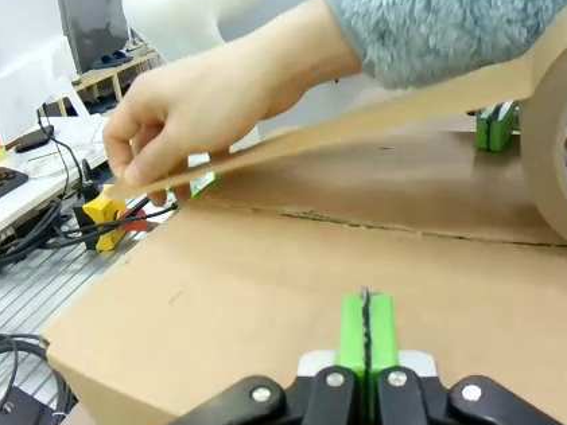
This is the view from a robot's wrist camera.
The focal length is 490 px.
d(the surface at (330,218), the tape roll at (555,124)): 11.8 cm
the surface at (193,366) depth: 16.9 cm
the surface at (542,129) camera distance: 15.7 cm
farther item, the surface at (263,277) vs the tape roll at (555,124): the surface at (263,277)
the surface at (558,186) observed depth: 16.5 cm
